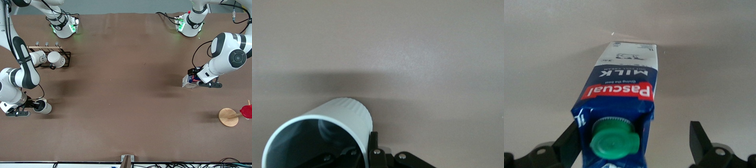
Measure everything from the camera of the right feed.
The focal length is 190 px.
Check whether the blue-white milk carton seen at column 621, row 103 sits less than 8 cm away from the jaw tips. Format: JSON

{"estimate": true}

